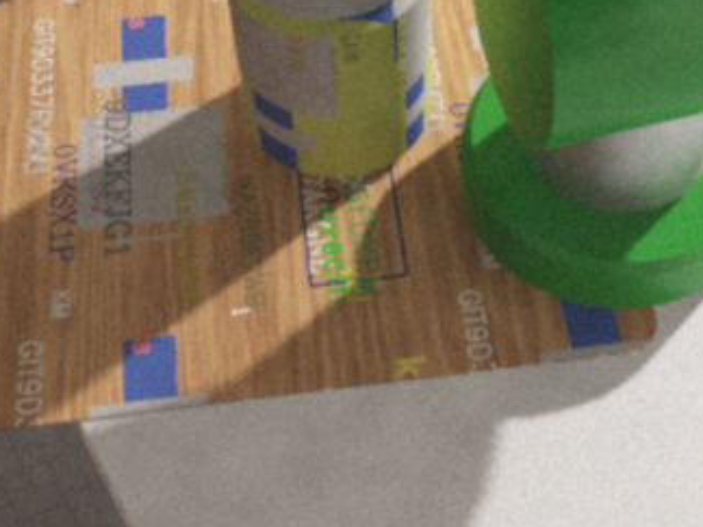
### I'd like the distance from the camera to the jar at pixel (330, 16). Report lengths in inches. A rough figure will do. Number only.
20

### I'd like the distance from the camera to the surface at (680, 293). Report lengths in inches. A rough figure will do. Number only.
22

### How far is the surface at (493, 3) from me, looking through this camera? Report lengths in inches. A rough figure will do. Number only.
20

